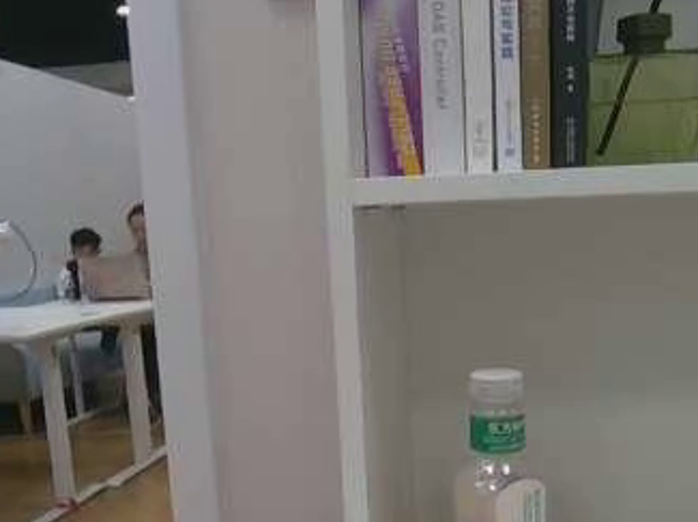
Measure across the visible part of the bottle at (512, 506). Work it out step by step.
Real size: about 6.5 cm
Edge pixels: (456, 506), (544, 506)
Size in pixels = 544 - 456 = 88 px
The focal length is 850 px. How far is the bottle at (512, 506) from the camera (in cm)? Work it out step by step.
Depth = focal length * real size / size in pixels = 850 * 6.5 / 88 = 62.8 cm
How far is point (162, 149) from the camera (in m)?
0.84
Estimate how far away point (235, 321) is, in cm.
86.8
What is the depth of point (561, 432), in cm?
83.0
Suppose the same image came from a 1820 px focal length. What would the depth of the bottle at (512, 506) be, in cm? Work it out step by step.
Depth = focal length * real size / size in pixels = 1820 * 6.5 / 88 = 134.4 cm
